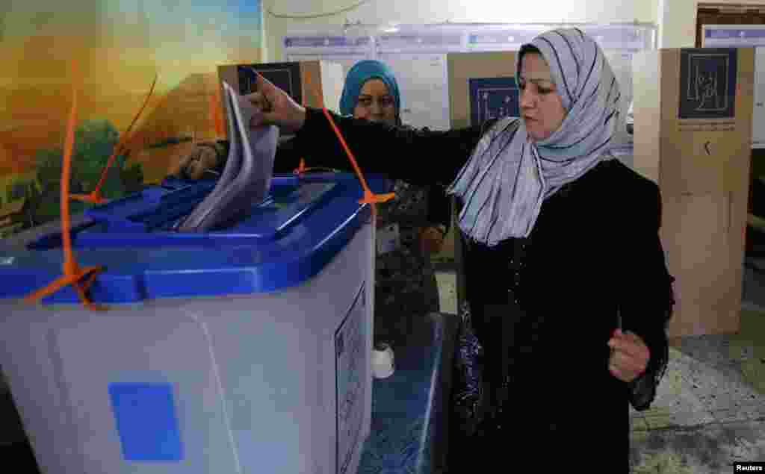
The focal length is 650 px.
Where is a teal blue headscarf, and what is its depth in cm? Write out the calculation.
Pixel: (359, 82)
Edge pixels: (343, 91), (394, 78)
Size in pixels = √((394 - 343)² + (91 - 78)²) = 53 px
Actual size ≈ 20.0 cm
Distance = focal length · actual size / size in pixels = 650 · 20.0 / 53 = 245.3 cm
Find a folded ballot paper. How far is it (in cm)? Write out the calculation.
Pixel: (237, 169)
Edge pixels: (218, 227), (256, 109)
Size in pixels = √((256 - 218)² + (227 - 109)²) = 124 px
Actual size ≈ 20.1 cm
Distance = focal length · actual size / size in pixels = 650 · 20.1 / 124 = 105.4 cm
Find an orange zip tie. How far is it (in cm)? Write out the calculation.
Pixel: (66, 223)
Edge pixels: (72, 60), (82, 301)
Size in pixels = √((82 - 72)² + (301 - 60)²) = 241 px
Actual size ≈ 33.0 cm
Distance = focal length · actual size / size in pixels = 650 · 33.0 / 241 = 89.0 cm
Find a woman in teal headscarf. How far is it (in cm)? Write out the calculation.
Pixel: (397, 216)
Edge pixels: (340, 103), (436, 310)
Size in pixels = √((436 - 340)² + (310 - 103)²) = 228 px
Actual size ≈ 78.5 cm
Distance = focal length · actual size / size in pixels = 650 · 78.5 / 228 = 223.8 cm
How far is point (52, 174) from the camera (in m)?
1.638
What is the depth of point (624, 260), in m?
1.556
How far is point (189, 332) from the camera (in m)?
0.936
